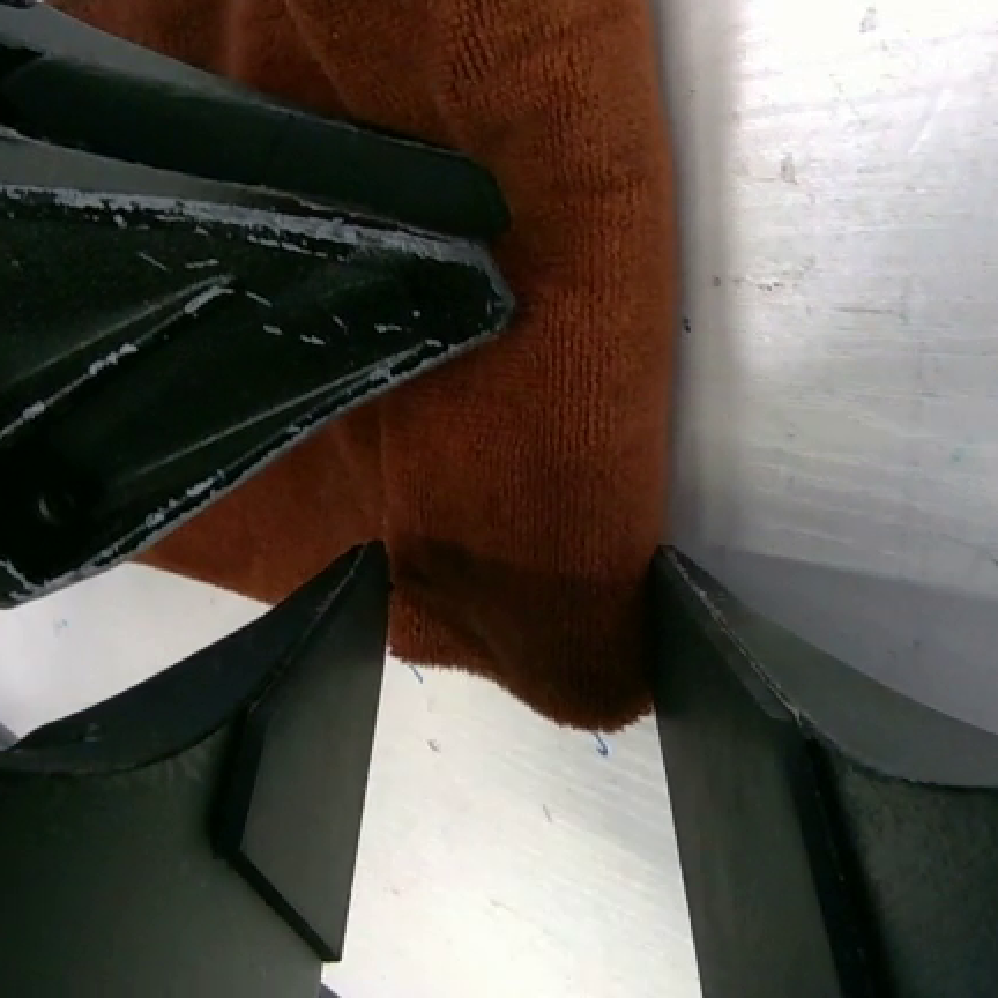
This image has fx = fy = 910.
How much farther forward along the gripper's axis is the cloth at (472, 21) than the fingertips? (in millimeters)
Approx. 39 mm.

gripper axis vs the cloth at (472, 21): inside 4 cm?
Nope.

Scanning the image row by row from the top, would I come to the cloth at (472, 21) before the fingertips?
Yep.

